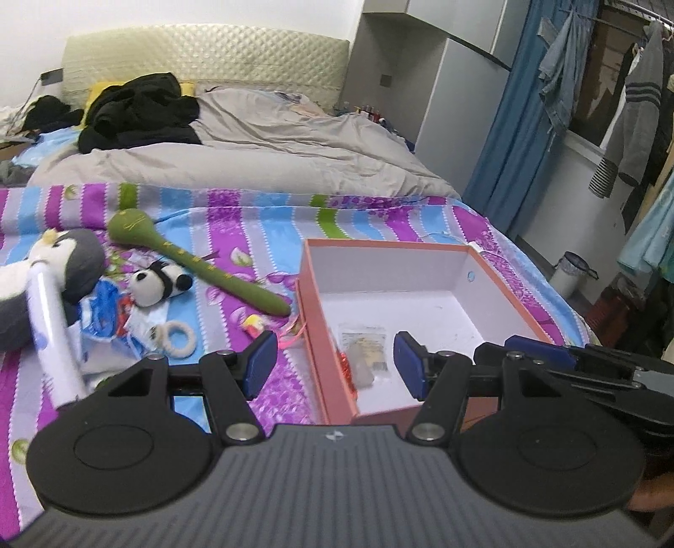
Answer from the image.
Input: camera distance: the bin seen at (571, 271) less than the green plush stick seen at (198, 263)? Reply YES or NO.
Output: NO
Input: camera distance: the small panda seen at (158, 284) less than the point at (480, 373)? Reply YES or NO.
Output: NO
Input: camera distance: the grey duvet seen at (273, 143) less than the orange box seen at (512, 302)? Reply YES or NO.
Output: NO
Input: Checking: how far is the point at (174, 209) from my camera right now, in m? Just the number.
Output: 0.644
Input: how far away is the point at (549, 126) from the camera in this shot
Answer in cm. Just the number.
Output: 166.9
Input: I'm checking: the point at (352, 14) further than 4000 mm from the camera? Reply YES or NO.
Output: NO
